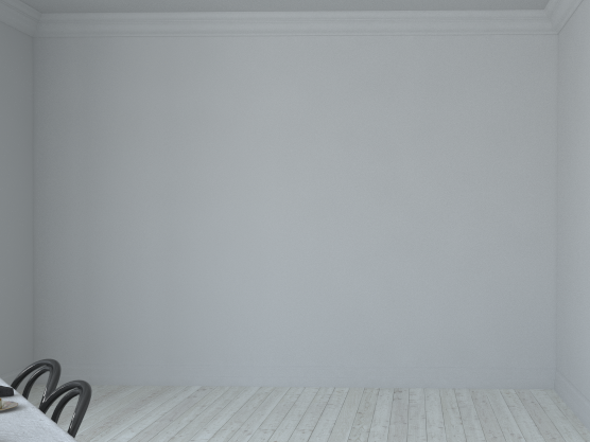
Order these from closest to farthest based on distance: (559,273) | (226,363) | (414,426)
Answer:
(414,426) < (559,273) < (226,363)

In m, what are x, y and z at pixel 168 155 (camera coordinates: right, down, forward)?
(-1.14, -0.59, 8.66)

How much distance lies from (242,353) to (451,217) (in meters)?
2.25

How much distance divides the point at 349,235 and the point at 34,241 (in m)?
2.88

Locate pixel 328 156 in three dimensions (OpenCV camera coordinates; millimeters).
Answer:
(304, -581, 8483)

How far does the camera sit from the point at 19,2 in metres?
8.22

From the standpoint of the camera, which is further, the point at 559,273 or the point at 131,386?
the point at 131,386

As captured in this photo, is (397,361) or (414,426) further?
(397,361)

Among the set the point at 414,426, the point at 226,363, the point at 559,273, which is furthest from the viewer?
the point at 226,363

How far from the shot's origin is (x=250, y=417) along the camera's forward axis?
23.4 feet

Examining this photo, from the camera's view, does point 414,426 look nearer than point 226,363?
Yes

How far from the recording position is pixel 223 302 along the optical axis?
859cm

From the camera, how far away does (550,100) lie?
823 centimetres

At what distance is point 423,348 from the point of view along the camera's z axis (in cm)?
835

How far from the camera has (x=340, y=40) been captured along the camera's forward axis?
27.8ft

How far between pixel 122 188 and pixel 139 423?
254 cm

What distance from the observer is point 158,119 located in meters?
8.68

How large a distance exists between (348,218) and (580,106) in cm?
236

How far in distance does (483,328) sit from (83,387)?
5656mm

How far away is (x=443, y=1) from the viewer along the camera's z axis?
7.90 m

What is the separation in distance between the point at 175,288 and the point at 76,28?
2510 mm

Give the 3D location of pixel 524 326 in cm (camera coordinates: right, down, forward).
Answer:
(205, 95, 824)

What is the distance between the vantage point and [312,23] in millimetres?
8427
